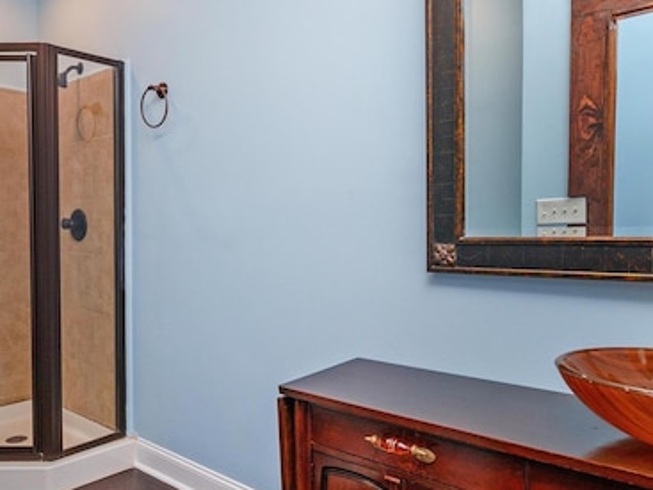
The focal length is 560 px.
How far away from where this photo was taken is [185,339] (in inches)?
98.1

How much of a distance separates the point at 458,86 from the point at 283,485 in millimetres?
1229

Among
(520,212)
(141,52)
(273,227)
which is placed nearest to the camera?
(520,212)

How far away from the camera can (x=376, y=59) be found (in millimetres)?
1876

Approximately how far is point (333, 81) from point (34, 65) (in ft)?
4.65

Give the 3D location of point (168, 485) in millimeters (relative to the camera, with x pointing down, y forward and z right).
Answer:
(1099, 2471, -726)

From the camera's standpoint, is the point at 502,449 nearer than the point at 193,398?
Yes

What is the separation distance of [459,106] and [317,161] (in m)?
0.53

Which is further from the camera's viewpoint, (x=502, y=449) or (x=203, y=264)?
(x=203, y=264)

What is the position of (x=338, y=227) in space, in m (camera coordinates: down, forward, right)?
(-0.06, 1.98, 0.03)

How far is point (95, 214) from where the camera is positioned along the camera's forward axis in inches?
105

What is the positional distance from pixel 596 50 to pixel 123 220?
81.9 inches

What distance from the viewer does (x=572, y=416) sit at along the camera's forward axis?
53.7 inches

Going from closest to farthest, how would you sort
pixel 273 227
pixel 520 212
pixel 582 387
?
pixel 582 387, pixel 520 212, pixel 273 227

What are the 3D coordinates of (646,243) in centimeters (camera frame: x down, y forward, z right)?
(0, 144, 73)

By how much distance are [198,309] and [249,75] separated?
101 centimetres

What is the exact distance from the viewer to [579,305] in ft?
5.10

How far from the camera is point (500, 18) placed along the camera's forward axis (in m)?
1.66

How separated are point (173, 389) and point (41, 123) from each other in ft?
4.45

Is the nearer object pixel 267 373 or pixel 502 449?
pixel 502 449

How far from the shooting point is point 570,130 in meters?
1.58

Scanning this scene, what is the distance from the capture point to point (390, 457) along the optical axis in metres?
1.39

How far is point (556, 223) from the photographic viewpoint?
5.16 ft
